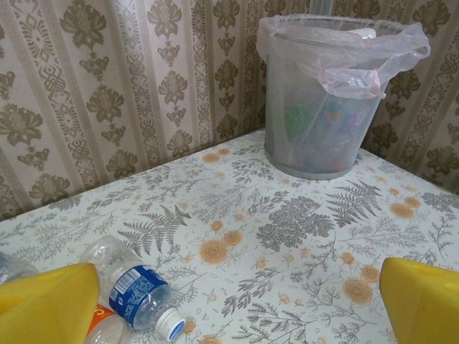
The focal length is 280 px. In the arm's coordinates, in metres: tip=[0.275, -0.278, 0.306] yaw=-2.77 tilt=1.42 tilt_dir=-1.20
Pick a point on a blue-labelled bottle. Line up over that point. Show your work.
Blue-labelled bottle: pixel (137, 290)
Where the gripper would land: below the picture
Gap right in the picture ≈ -0.113 m
Gap up in the picture ≈ 0.134 m
Picture right, in the arm's axes = (cos(yaw), sin(yaw)) = (cos(-2.77), sin(-2.77)) = (-0.932, -0.363)
Picture up, in the arm's axes = (-sin(yaw), cos(yaw)) = (0.363, -0.932)
Move = gap right × picture right + gap up × picture up = -0.113 × (-0.932, -0.363) + 0.134 × (0.363, -0.932) = (0.154, -0.084) m
New position = tip + move = (0.275, -0.278) + (0.154, -0.084) = (0.429, -0.362) m
Length of the move = √(0.154² + (-0.084)²) = 0.175 m
Lined up already (within 0.02 m)? 0.175 ≥ 0.02, so no
